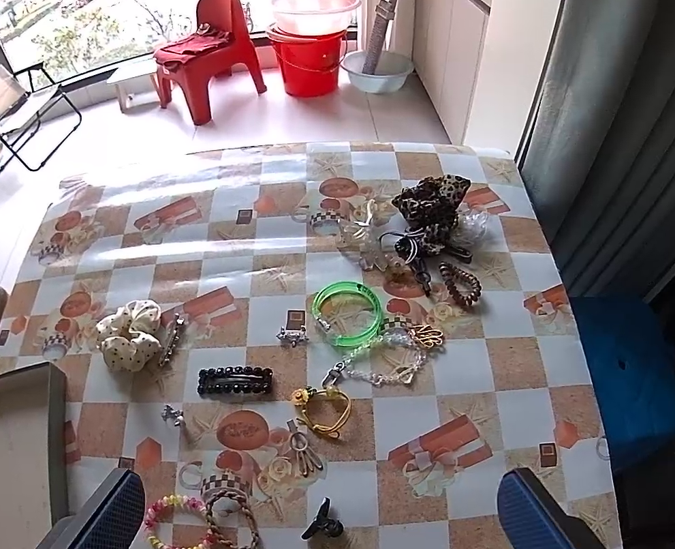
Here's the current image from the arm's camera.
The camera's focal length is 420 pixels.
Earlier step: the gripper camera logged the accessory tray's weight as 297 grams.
<question>How much more distant from the viewpoint is the point at 174,116 than the point at 188,260 in inches?</question>
<answer>49.9</answer>
<question>From the camera, how far is the leopard scrunchie near 430,206 in inches?</question>
<answer>20.0</answer>
<question>What's the straight distance from the point at 445,309 over to the leopard scrunchie near 430,206 in inches?</question>
<answer>5.1</answer>
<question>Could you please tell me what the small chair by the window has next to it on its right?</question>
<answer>A bucket is next to the chair on its right.</answer>
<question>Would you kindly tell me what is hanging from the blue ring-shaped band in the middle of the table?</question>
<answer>That band is green, not blue.</answer>
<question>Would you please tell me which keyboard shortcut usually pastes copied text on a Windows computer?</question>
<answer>Ctrl+V.</answer>
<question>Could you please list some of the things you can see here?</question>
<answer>Scrunchies, bracelets, hair clips, a tablecloth, a chair, a bucket and a basin.</answer>
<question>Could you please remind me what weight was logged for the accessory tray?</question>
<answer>297 grams.</answer>
<question>Say how far the point near 631,380 is from the point at 659,527. Report lengths in inches.</question>
<answer>17.2</answer>
